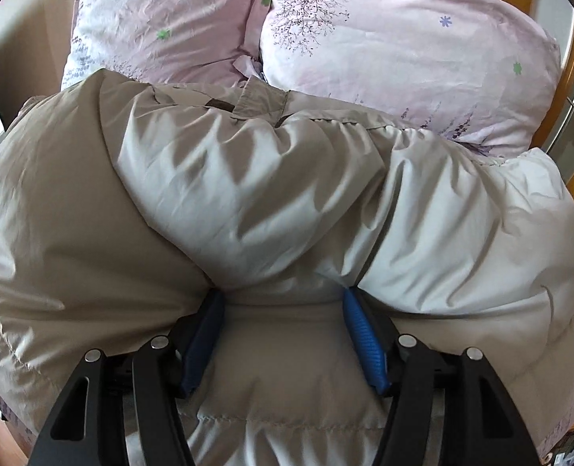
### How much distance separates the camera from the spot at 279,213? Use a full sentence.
The camera is separated from the spot at 279,213 by 0.084 metres.

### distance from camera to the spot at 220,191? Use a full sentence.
The distance between the camera and the spot at 220,191 comes out to 0.079 metres.

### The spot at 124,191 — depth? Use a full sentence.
Looking through the camera, the spot at 124,191 is about 0.080 metres away.

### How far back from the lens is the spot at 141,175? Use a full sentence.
From where the picture was taken, the spot at 141,175 is about 0.079 metres away.

